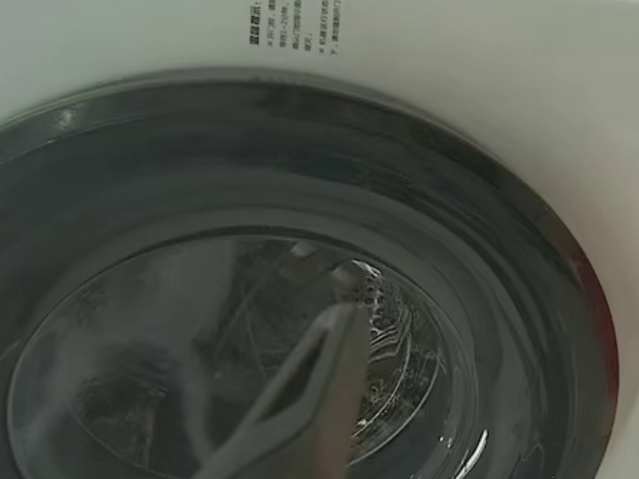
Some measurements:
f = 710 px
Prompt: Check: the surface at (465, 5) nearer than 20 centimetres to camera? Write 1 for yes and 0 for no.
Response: 0

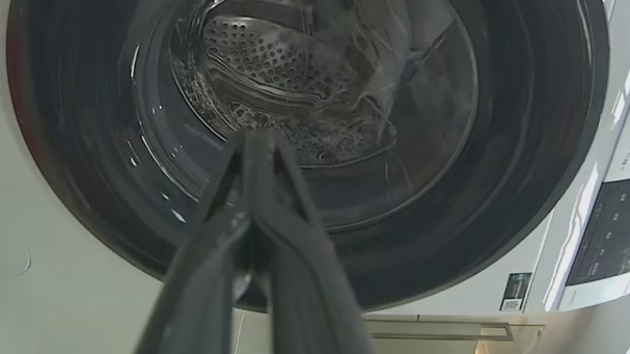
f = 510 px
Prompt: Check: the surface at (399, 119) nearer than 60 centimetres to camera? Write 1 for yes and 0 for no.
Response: 1

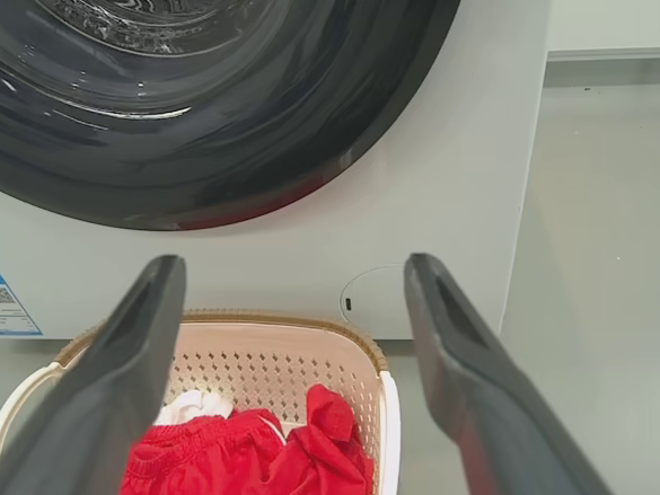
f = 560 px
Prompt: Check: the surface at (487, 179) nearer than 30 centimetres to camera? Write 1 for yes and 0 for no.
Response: 0

